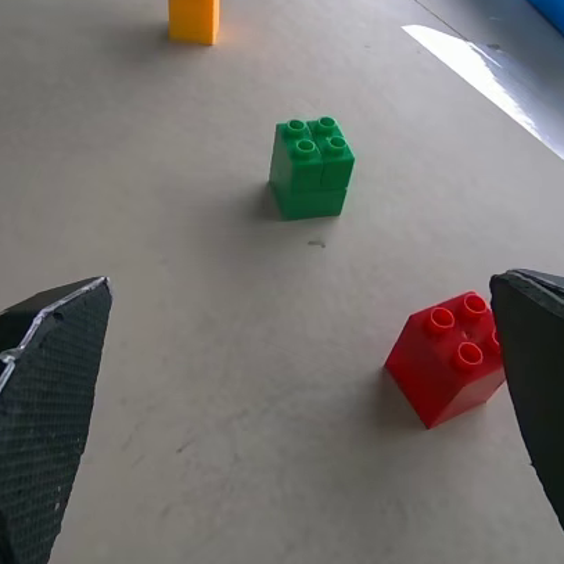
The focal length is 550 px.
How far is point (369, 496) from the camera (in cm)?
18.5
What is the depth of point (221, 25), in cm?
37.9
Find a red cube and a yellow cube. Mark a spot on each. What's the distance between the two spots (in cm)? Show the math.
Red cube: pixel (445, 359), depth ≈ 18.3 cm
Yellow cube: pixel (191, 9), depth ≈ 34.4 cm
Difference across the image ≈ 21.2 cm
Depth difference = 34.4 − 18.3 = 16.1 cm
Distance = √(difference across the image² + depth difference²) = √(21.2² + 16.1²) = 26.6 cm
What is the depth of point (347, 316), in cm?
23.2
